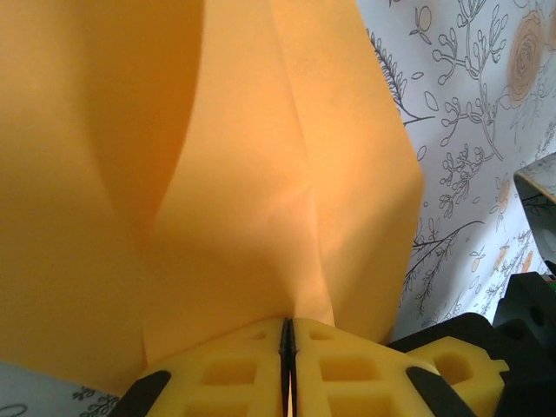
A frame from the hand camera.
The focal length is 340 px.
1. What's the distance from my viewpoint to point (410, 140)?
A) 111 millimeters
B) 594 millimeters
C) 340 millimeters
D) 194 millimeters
A
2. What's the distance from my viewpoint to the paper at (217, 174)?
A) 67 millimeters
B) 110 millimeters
A
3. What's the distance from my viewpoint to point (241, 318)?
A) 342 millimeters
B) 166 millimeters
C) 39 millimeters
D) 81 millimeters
D
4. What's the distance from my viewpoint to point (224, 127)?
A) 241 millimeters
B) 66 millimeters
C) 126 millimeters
B
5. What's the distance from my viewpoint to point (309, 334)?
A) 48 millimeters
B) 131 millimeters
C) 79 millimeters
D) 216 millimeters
C
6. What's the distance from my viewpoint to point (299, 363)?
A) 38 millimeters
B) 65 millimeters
B
